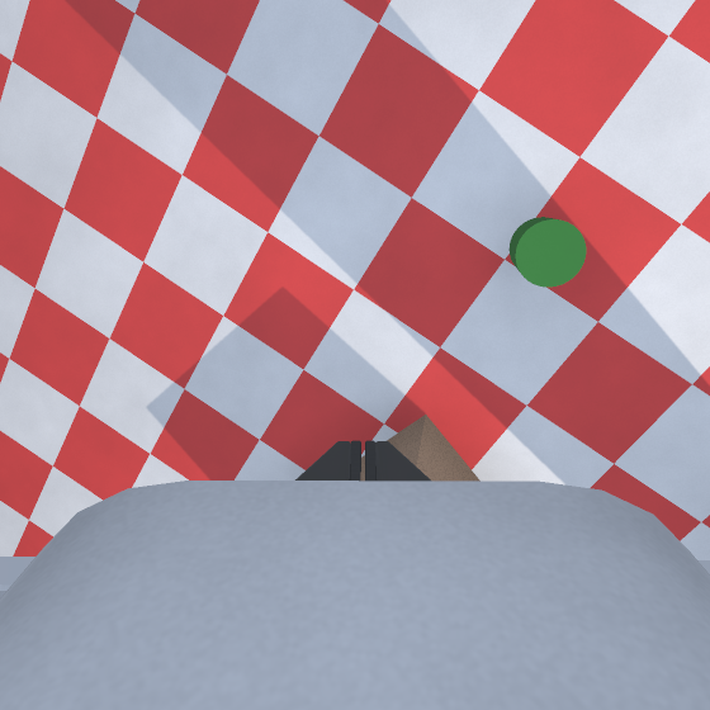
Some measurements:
Which has more distance from the camera: the point at (630, 83) or the point at (129, 24)?
the point at (129, 24)
Estimate the distance that separates the cylinder @ (548, 251) and the point at (129, 24). Use centimeters.
24 centimetres
What is the depth value of the cylinder @ (548, 251)? Use centimeters.
22 centimetres
Nearer to camera: the point at (8, 198), or the point at (47, 472)?
the point at (8, 198)
Has the point at (476, 114) got more than 40 centimetres of space between it and the camera?
no
How far is the point at (630, 83) away from the point at (47, 472)? Use centimeters.
42 centimetres
How far away does the point at (582, 458) sit from the point where this was shot? Use centimeters.
28 centimetres
